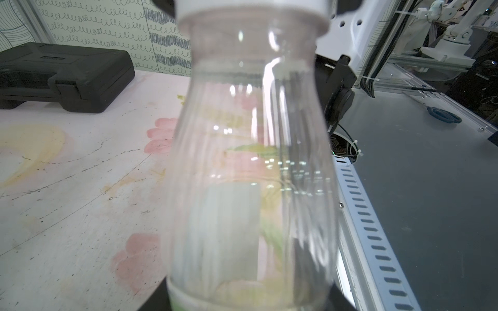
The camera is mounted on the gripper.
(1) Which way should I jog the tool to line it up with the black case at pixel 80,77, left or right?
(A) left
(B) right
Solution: A
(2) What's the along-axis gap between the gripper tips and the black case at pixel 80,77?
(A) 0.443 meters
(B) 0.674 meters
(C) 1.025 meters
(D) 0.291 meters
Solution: D
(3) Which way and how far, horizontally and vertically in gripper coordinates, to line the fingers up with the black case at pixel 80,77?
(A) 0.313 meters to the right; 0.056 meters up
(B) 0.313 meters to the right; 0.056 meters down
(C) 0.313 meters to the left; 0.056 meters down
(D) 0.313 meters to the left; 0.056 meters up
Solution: D
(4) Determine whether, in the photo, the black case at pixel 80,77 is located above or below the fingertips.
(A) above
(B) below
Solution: A
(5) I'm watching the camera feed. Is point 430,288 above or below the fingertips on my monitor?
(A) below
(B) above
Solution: A
